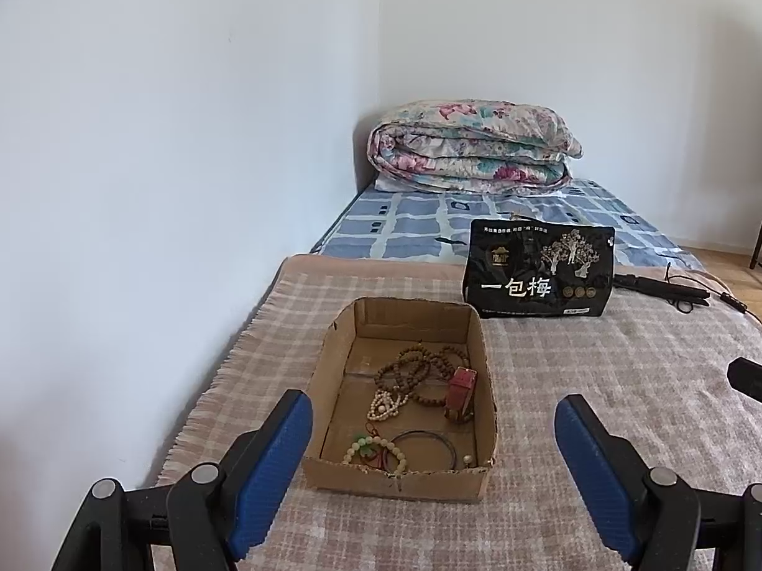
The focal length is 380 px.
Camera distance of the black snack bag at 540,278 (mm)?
Roughly 568 mm from the viewpoint.
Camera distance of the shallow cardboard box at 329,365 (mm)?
Roughly 415 mm from the viewpoint.
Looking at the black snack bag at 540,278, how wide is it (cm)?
Around 14.9 cm across.
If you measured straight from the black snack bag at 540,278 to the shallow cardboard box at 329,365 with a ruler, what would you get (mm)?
That's roughly 337 mm.
